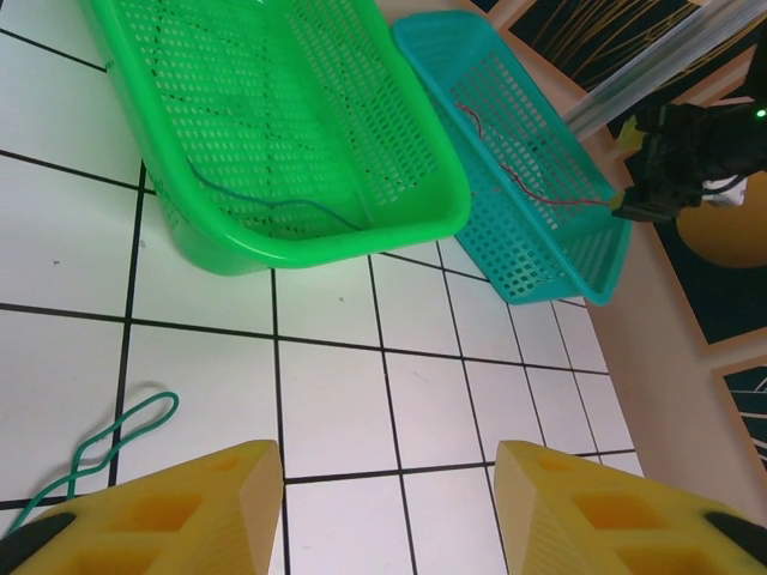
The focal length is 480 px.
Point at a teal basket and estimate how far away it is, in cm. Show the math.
Pixel: (539, 250)
Endpoints: (397, 23), (600, 304)
Size in the image = sqrt((600 - 397)**2 + (304 - 23)**2) = 347 px
Actual size ~ 33.8 cm
Distance = focal length * actual size / size in the image = 480 * 33.8 / 347 = 46.8 cm
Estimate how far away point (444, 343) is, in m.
0.460
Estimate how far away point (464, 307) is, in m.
0.503
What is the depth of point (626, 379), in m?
0.675
